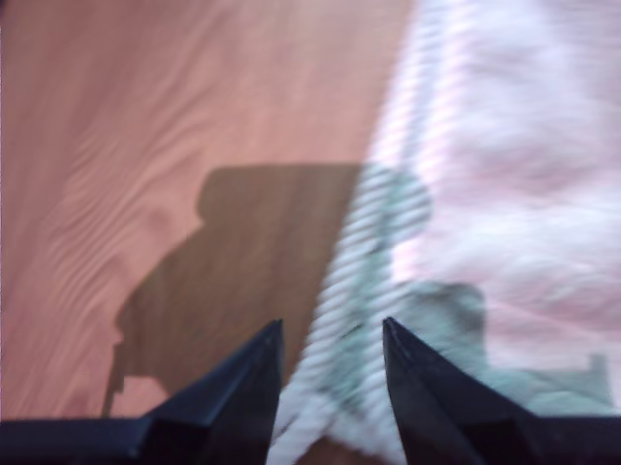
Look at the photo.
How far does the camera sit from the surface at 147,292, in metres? 0.196 meters
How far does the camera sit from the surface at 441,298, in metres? 0.165 meters
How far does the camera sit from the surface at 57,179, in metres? 0.215 meters
